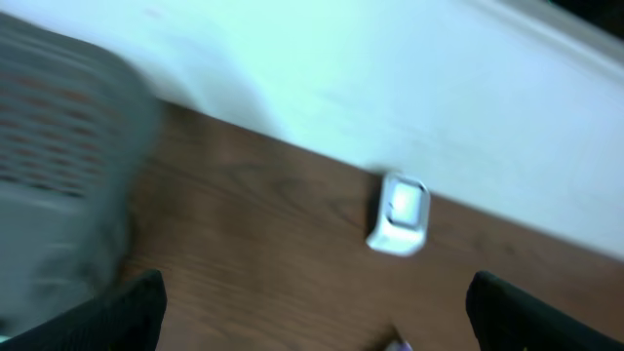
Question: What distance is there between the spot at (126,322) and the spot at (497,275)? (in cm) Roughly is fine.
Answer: 74

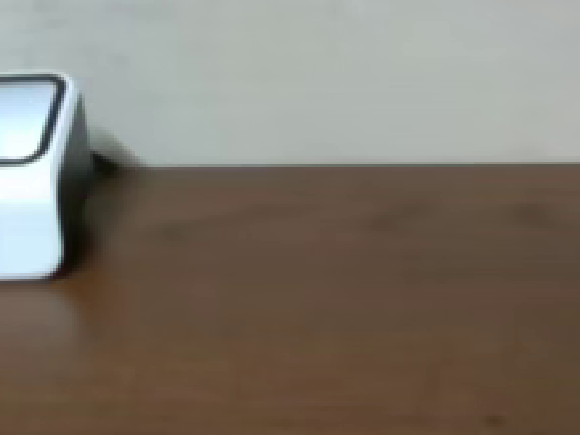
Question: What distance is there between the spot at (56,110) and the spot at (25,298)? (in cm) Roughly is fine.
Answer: 11

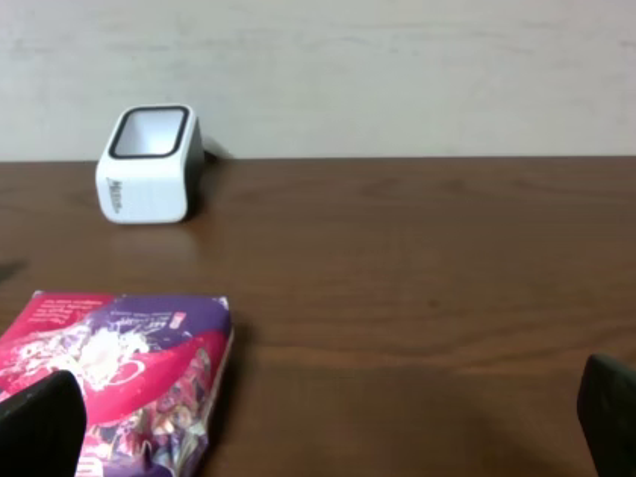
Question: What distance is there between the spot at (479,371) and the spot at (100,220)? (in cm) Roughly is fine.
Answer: 39

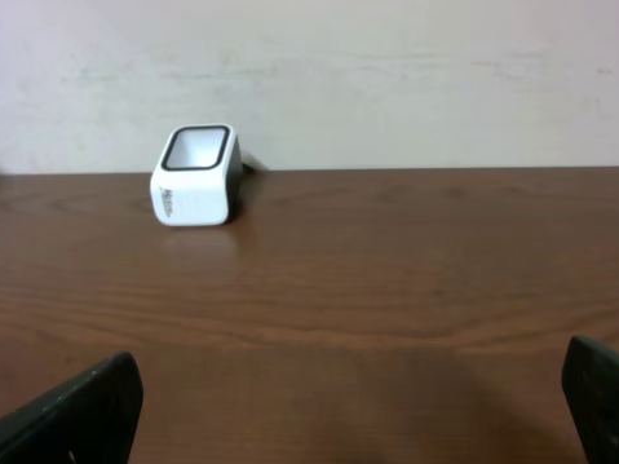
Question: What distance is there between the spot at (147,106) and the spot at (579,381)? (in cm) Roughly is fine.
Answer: 64

